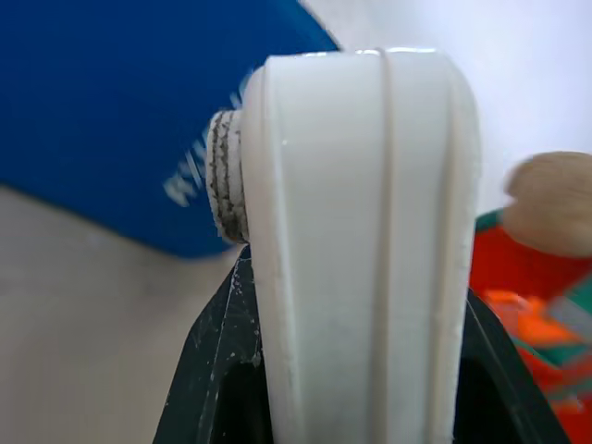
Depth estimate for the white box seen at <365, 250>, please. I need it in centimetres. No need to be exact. Somewhere near 6 cm.
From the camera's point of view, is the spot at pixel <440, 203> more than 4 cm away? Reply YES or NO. YES
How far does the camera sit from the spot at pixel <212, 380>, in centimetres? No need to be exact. Roughly 6 cm from the viewpoint.
